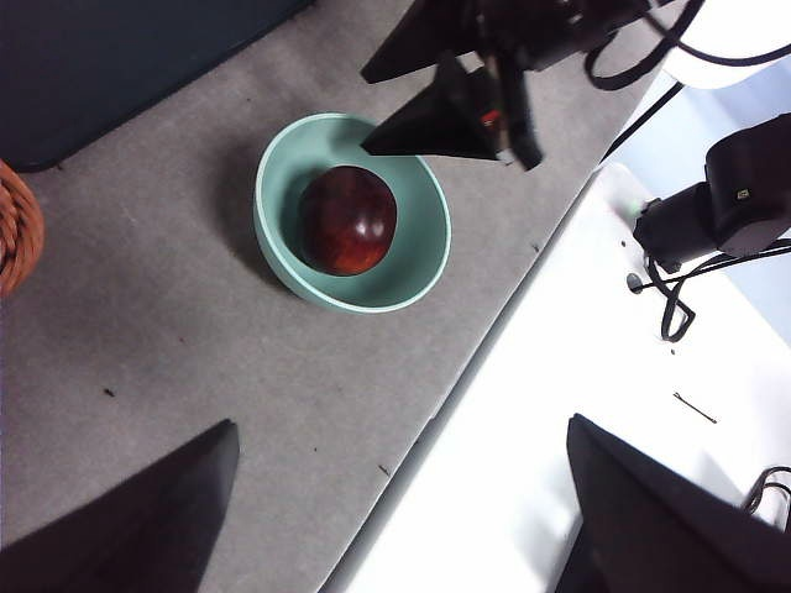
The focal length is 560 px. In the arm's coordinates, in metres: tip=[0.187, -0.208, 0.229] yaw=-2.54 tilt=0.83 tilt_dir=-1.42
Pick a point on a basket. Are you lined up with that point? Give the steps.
Basket: at (20, 213)
Where the gripper would land if lowered straight down: (238, 483)
Error right in the picture ≈ -0.110 m
Error up in the picture ≈ 0.099 m
Picture right, in the arm's axes = (cos(yaw), sin(yaw)) = (cos(-2.54), sin(-2.54)) = (-0.824, -0.566)
Picture up, in the arm's axes = (-sin(yaw), cos(yaw)) = (0.566, -0.824)
Move = error right × picture right + error up × picture up = -0.110 × (-0.824, -0.566) + 0.099 × (0.566, -0.824) = (0.147, -0.019) m
Target = tip + move = (0.187, -0.208) + (0.147, -0.019) = (0.334, -0.227) m
Length of the move = √(0.147² + (-0.019)²) = 0.148 m
Lined up (within 0.02 m)? 0.148 ≥ 0.02, so no
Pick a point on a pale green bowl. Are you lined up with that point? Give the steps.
Pale green bowl: at (317, 142)
Where the gripper would land if lowered straight down: (238, 483)
Error right in the picture ≈ 0.019 m
Error up in the picture ≈ 0.193 m
Picture right, in the arm's axes = (cos(yaw), sin(yaw)) = (cos(-2.54), sin(-2.54)) = (-0.824, -0.566)
Picture up, in the arm's axes = (-sin(yaw), cos(yaw)) = (0.566, -0.824)
Move = error right × picture right + error up × picture up = 0.019 × (-0.824, -0.566) + 0.193 × (0.566, -0.824) = (0.094, -0.170) m
Target = tip + move = (0.187, -0.208) + (0.094, -0.170) = (0.281, -0.378) m
Length of the move = √(0.094² + (-0.170)²) = 0.194 m
Lined up (within 0.02 m)? 0.194 ≥ 0.02, so no
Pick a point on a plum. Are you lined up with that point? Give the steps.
Plum: at (347, 206)
Where the gripper would land if lowered straight down: (238, 483)
Error right in the picture ≈ 0.032 m
Error up in the picture ≈ 0.143 m
Picture right, in the arm's axes = (cos(yaw), sin(yaw)) = (cos(-2.54), sin(-2.54)) = (-0.824, -0.566)
Picture up, in the arm's axes = (-sin(yaw), cos(yaw)) = (0.566, -0.824)
Move = error right × picture right + error up × picture up = 0.032 × (-0.824, -0.566) + 0.143 × (0.566, -0.824) = (0.055, -0.136) m
Target = tip + move = (0.187, -0.208) + (0.055, -0.136) = (0.242, -0.344) m
Length of the move = √(0.055² + (-0.136)²) = 0.147 m
Lined up (within 0.02 m)? 0.147 ≥ 0.02, so no
